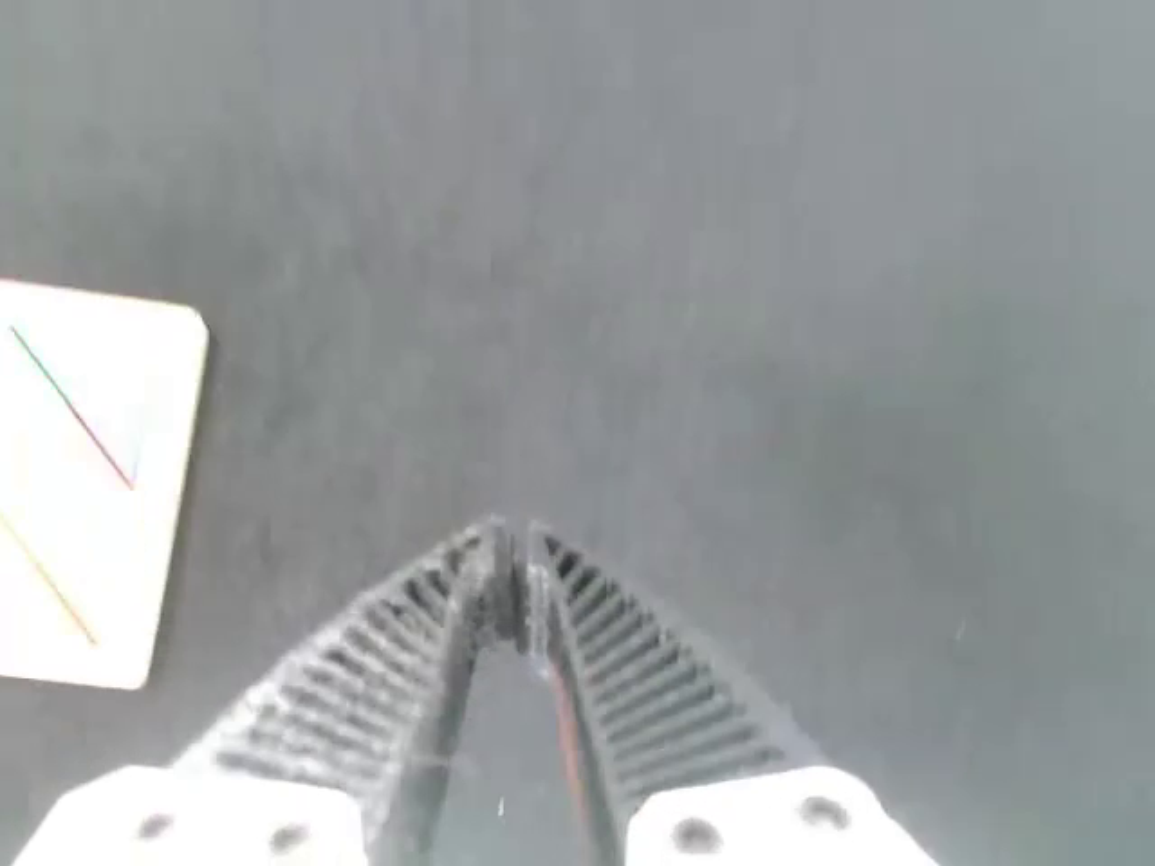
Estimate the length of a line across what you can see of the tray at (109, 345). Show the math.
True size ≈ 12.9 cm
Opposite edges: (63, 683), (106, 294)
Size in the image = √((106 − 63)² + (683 − 294)²) = 391 px
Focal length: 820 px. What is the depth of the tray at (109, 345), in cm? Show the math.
Distance = focal length × true size / size in the image = 820 × 12.9 / 391 = 27.1 cm
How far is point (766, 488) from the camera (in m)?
0.306
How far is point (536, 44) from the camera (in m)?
0.311
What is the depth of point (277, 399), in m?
0.286
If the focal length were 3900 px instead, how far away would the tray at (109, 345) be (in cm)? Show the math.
Distance = focal length × true size / size in the image = 3900 × 12.9 / 391 = 128.7 cm
